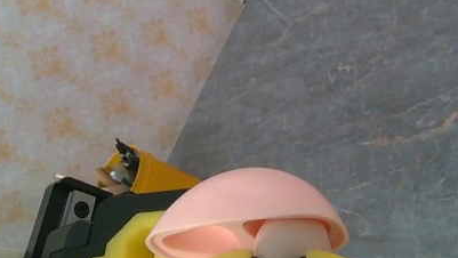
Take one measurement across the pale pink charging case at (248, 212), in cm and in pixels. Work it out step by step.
True size ≈ 4.0 cm
Edge pixels: (158, 222), (331, 204)
Apparent size = √((331 − 158)² + (222 − 204)²) = 174 px
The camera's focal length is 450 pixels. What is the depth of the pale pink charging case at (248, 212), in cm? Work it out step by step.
Distance from the camera = focal length × true size / apparent size = 450 × 4.0 / 174 = 10.3 cm
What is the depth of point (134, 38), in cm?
76.6
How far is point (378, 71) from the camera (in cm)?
54.2
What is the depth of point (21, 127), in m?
0.65
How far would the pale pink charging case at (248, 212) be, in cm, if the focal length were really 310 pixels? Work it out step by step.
Distance from the camera = focal length × true size / apparent size = 310 × 4.0 / 174 = 7.1 cm
